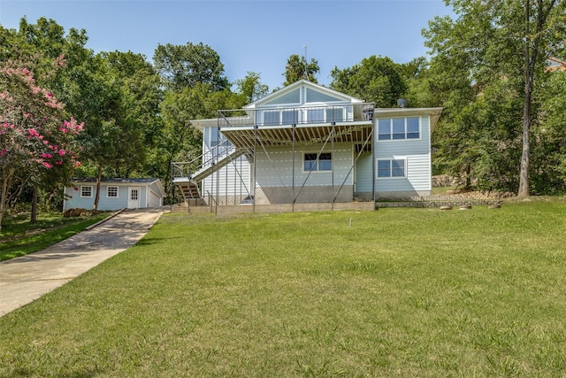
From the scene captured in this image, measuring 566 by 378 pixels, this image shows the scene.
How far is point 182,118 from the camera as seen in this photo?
38.3m

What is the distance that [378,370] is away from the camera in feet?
10.8

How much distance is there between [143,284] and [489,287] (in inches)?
217

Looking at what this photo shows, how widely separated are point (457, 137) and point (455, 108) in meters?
2.72

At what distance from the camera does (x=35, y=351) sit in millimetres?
3873

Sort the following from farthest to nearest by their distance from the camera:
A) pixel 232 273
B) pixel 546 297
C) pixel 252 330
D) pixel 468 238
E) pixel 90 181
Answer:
1. pixel 90 181
2. pixel 468 238
3. pixel 232 273
4. pixel 546 297
5. pixel 252 330

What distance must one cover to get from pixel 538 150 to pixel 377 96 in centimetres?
1976

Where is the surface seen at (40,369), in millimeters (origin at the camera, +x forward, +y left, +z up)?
(3475, 2241, -1665)

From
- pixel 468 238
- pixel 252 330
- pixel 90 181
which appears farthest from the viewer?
pixel 90 181

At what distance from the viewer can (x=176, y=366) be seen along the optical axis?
3449 millimetres

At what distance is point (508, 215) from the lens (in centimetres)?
1361

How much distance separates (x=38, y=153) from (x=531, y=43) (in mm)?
23463

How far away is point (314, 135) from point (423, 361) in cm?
1799

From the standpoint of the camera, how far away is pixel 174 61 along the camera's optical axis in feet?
177

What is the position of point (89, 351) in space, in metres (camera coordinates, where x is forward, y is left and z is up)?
(3.84, 1.97, -1.65)

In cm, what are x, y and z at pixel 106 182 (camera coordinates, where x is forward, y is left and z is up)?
(2809, 1317, 46)

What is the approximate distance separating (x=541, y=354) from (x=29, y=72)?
16.8m

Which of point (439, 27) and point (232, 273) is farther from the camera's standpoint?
point (439, 27)

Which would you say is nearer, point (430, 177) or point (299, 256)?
point (299, 256)

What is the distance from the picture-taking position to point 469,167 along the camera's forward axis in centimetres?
2828

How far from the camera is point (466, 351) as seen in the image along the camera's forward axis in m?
3.57

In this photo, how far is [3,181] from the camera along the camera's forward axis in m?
13.3

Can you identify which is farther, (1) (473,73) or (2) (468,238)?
(1) (473,73)
